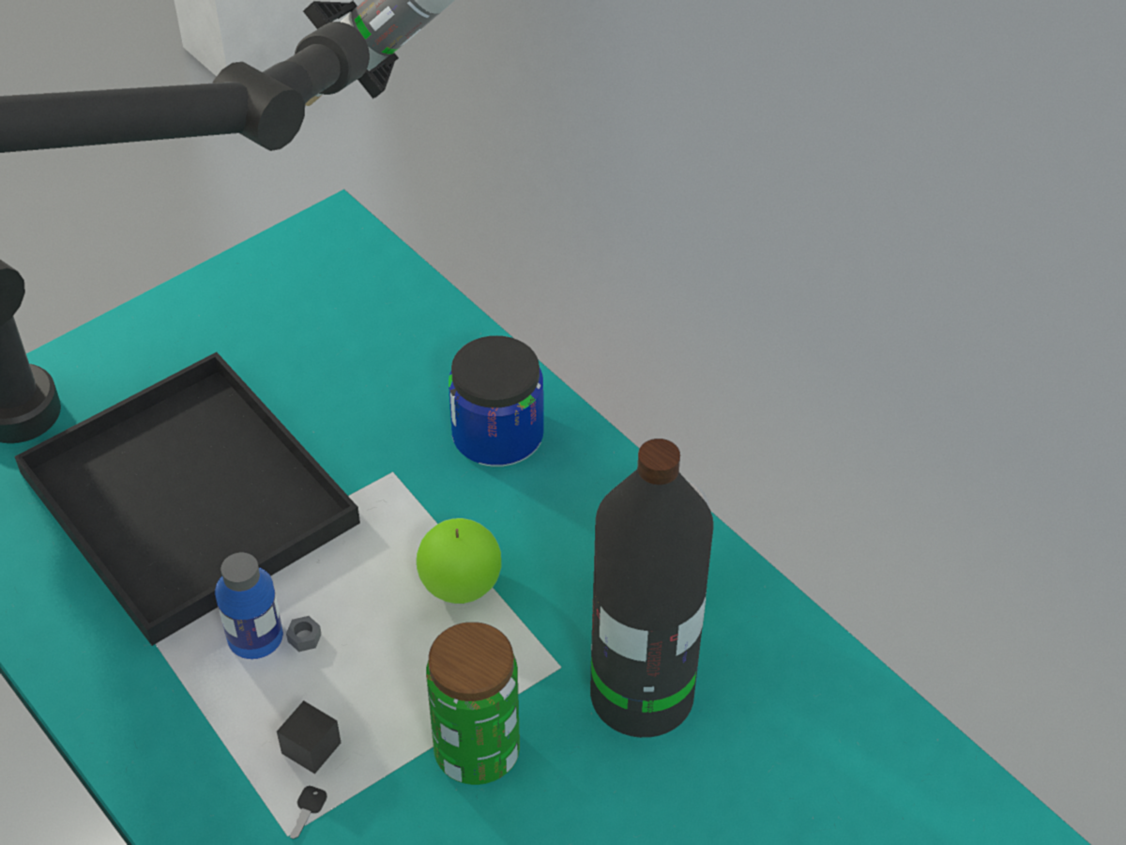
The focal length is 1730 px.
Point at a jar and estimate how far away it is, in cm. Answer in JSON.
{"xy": [474, 702], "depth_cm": 130.5}
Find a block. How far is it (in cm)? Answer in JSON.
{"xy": [309, 737], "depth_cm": 138.5}
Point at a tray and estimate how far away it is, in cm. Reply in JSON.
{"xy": [185, 493], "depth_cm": 159.1}
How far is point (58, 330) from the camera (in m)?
3.005
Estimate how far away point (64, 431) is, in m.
1.612
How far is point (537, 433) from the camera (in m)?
1.608
